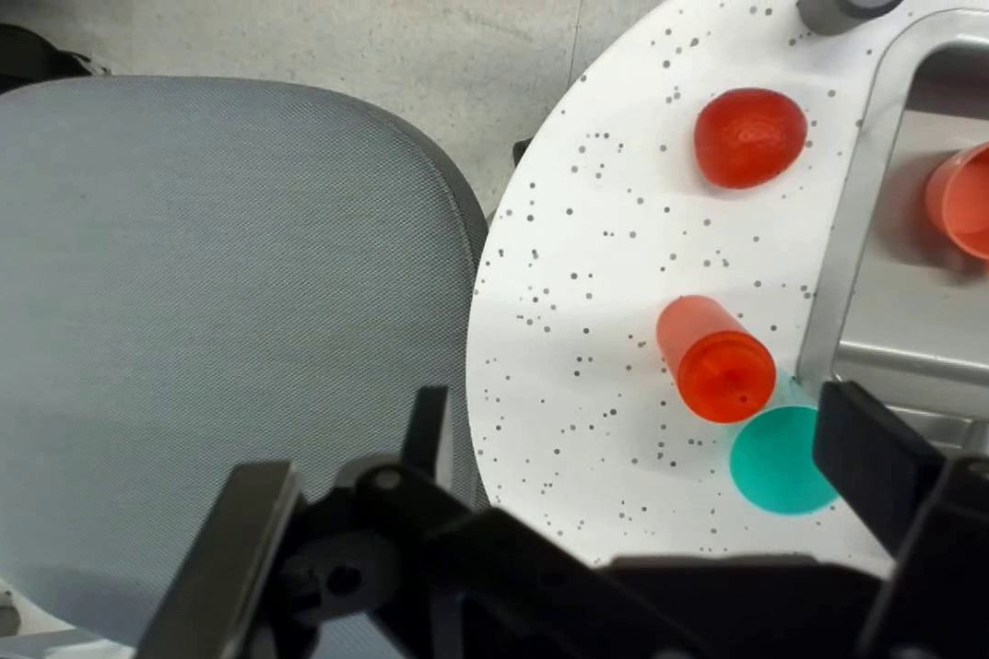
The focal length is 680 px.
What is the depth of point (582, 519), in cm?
36.8
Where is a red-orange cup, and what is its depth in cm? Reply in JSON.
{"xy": [721, 365], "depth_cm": 23.8}
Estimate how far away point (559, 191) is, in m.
0.326
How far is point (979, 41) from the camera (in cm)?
27.5
